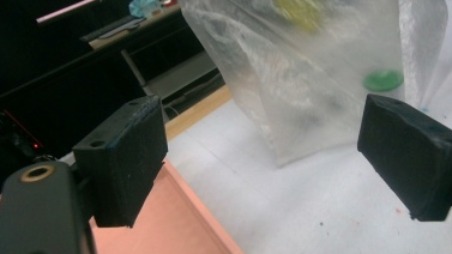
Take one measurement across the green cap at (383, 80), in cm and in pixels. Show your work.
True span ≈ 2.2 cm
Opposite edges: (382, 70), (384, 91)
Apparent span = √((384 - 382)² + (91 - 70)²) = 21 px
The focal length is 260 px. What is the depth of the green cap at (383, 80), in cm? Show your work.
Distance from the camera = focal length × true span / apparent span = 260 × 2.2 / 21 = 27.2 cm
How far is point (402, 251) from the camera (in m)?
0.19
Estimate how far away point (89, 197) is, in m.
0.07
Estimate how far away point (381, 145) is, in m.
0.09
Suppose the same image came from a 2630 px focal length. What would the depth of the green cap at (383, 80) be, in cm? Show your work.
Distance from the camera = focal length × true span / apparent span = 2630 × 2.2 / 21 = 275.5 cm
